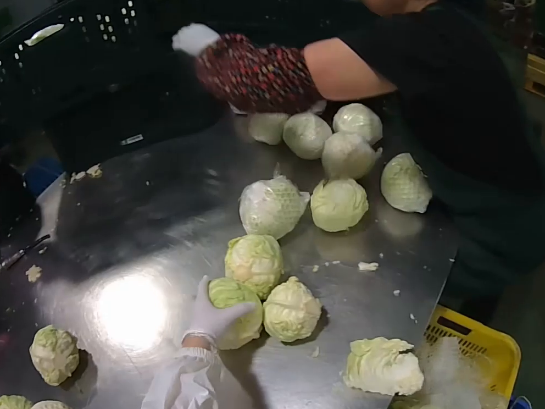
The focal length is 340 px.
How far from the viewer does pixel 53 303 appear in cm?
81.4

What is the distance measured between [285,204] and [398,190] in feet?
0.87

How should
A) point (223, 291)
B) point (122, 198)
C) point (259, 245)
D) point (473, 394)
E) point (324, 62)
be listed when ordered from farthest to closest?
point (122, 198), point (473, 394), point (259, 245), point (223, 291), point (324, 62)

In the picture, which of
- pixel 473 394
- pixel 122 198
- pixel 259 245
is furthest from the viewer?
pixel 122 198

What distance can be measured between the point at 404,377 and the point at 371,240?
337 millimetres

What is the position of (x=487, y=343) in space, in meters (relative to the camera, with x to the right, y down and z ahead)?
(0.643, 0.411, 0.804)

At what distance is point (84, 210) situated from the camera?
1029 mm

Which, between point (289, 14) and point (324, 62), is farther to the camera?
point (289, 14)

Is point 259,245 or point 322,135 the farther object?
point 322,135

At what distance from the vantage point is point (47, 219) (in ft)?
3.52

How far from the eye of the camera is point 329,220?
723mm

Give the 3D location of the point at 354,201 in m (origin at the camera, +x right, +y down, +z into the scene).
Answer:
(0.173, -0.009, 0.705)

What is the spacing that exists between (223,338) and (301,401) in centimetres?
18.3

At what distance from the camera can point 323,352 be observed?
0.58 meters

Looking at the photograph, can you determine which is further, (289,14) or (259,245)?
(289,14)

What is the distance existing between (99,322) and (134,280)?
14.2 cm

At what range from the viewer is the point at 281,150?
1.13 meters

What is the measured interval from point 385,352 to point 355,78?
46.9cm

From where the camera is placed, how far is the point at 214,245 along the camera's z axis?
2.687ft

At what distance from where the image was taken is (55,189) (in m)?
1.22

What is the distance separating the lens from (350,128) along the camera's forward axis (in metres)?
0.91

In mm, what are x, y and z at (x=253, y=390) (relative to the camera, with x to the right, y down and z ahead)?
(-44, 334, 546)

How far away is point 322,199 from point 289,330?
11.91 inches
